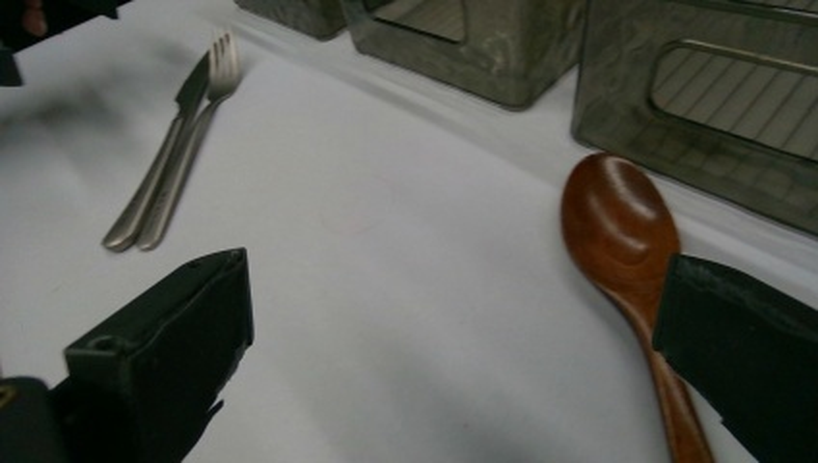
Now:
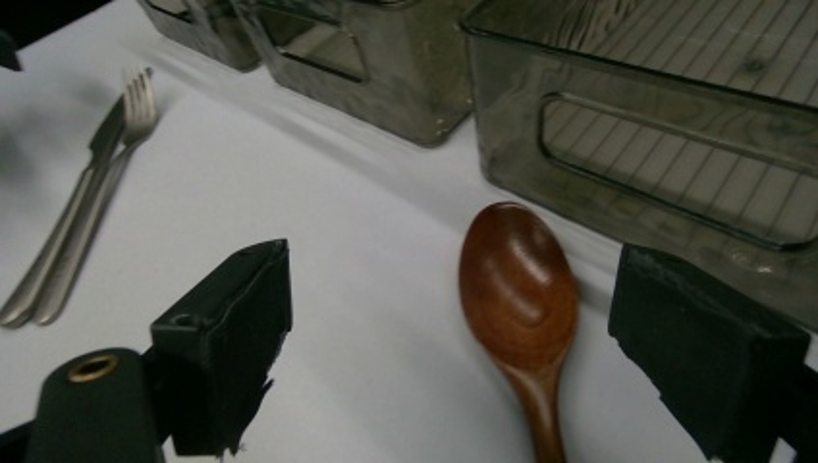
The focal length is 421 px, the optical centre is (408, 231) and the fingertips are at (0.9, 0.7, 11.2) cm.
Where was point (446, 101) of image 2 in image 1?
[538, 65]
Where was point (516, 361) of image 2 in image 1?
[619, 290]
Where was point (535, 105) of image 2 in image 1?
[651, 54]
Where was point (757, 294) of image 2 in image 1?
out of view
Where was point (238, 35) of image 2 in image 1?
[322, 2]
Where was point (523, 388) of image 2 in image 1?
[629, 314]
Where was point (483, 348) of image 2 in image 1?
[586, 277]
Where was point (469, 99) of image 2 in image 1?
[562, 61]
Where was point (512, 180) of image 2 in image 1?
[603, 139]
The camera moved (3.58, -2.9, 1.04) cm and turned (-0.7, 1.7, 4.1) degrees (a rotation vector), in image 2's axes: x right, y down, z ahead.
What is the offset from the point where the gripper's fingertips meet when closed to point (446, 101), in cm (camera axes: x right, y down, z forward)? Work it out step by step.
In image 1: (538, 65)
Lens distortion: small
Without the rotation = (538, 65) rotated by (0.7, -1.7, -4.1) degrees = (513, 52)
Disparity in x = 513 - 446 = 67 px
Pixels from centre = 513 - 408 = 105 px
Depth = (focal length * move right - pixels from centre * move ahead) / disparity = (421 * 3.58 - 105 * 1.04) / 67 = (1507.18 - 109.2) / 67 = 1397.98 / 67 = 20.9 cm
Right of the camera = (x - centre x) * depth / focal length = (446 - 408) * 20.9 / 421 = 1.9 cm
Down from the camera = (y - centre y) * depth / focal length = (101 - 231) * 20.9 / 421 = -6.5 cm
Offset = (right, down, depth) - fingertips = (1.9, -6.5, 20.9) - (0.9, 0.7, 11.2) = (1.0, -7.2, 9.7) cm
Would closing now pinch that exact spot? no
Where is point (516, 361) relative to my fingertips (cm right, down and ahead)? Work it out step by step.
In image 1: (619, 290)
Lens distortion: small
Without the rotation = (619, 290) rotated by (0.7, -1.7, -4.1) degrees = (607, 269)
Disparity in y = 269 - 361 = -92 px
Pixels from centre = 269 - 231 = 38 px
Depth = (focal length * move down - pixels from centre * move ahead) / disparity = (421 * (-2.9) - 38 * 1.04) / (-92) = (-1220.9 - 39.52) / (-92) = -1260.42 / (-92) = 13.7 cm
Right of the camera = (x - centre x) * depth / focal length = (516 - 408) * 13.7 / 421 = 3.5 cm
Down from the camera = (y - centre y) * depth / focal length = (361 - 231) * 13.7 / 421 = 4.2 cm
Offset = (right, down, depth) - fingertips = (3.5, 4.2, 13.7) - (0.9, 0.7, 11.2) = (2.6, 3.5, 2.5) cm
Would closing now pinch that exact spot? no
